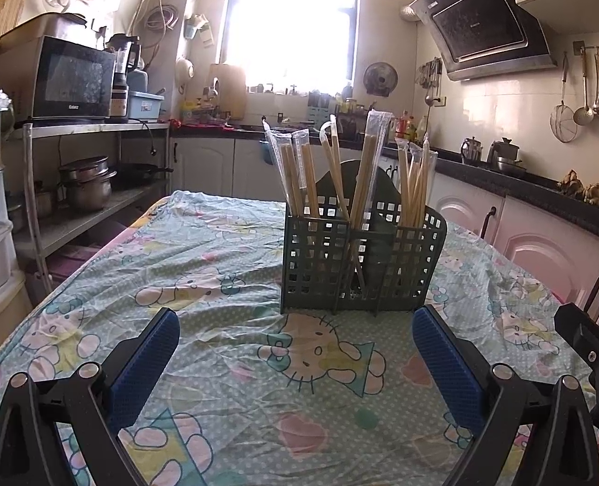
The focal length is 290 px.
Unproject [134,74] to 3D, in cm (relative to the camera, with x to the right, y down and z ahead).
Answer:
(-96.1, -98.5, 125.5)

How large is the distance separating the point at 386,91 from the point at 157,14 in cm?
186.3

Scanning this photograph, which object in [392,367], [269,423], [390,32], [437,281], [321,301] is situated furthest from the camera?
[390,32]

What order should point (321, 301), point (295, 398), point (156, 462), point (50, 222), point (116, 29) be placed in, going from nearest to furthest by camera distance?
point (156, 462) → point (295, 398) → point (321, 301) → point (50, 222) → point (116, 29)

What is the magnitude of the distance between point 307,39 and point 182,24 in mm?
1029

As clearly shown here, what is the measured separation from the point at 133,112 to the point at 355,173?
4.415 ft

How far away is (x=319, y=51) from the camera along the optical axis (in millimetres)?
1988

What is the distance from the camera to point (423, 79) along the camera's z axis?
187.3 centimetres

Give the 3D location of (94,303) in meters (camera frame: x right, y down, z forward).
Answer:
(-0.227, 0.069, 0.254)

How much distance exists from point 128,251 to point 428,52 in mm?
2449

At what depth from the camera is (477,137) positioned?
4.466 feet

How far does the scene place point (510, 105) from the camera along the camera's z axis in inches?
40.92

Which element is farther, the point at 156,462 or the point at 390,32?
the point at 390,32

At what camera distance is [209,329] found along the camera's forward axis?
0.850 feet

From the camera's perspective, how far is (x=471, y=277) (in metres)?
0.416

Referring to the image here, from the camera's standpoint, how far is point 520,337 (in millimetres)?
265

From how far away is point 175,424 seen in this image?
155mm

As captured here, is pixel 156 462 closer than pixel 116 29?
Yes

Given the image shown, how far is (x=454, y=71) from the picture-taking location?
1.366 meters

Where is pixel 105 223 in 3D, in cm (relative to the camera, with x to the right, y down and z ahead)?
(-91.8, -8.7, 113.5)

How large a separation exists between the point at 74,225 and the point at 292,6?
7.682ft

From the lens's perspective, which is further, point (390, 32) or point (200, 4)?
point (390, 32)

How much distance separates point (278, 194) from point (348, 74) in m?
1.255
